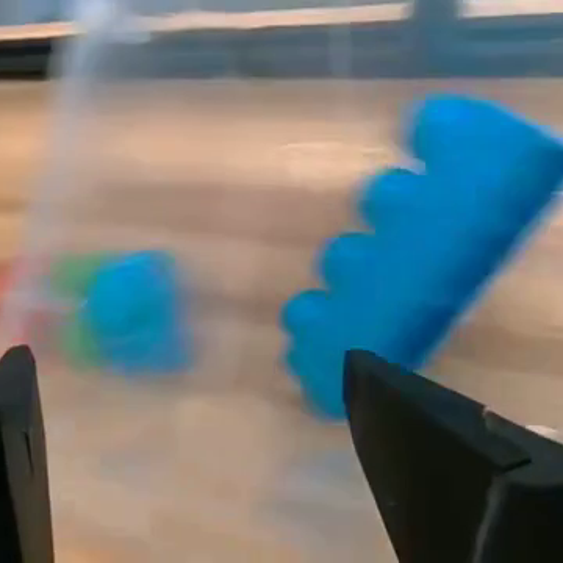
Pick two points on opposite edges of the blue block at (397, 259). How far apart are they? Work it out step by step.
Actual size ≈ 13.1 cm
Endpoints: (298, 376), (520, 117)
Size in the image = √((520 − 298)² + (376 − 117)²) = 341 px
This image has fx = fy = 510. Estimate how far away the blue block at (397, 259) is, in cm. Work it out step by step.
Distance = focal length × actual size / size in the image = 510 × 13.1 / 341 = 19.6 cm
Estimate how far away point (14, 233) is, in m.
0.33
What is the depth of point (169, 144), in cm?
30.5
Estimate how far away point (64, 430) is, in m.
0.29
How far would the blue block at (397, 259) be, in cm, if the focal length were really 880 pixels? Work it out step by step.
Distance = focal length × actual size / size in the image = 880 × 13.1 / 341 = 33.8 cm
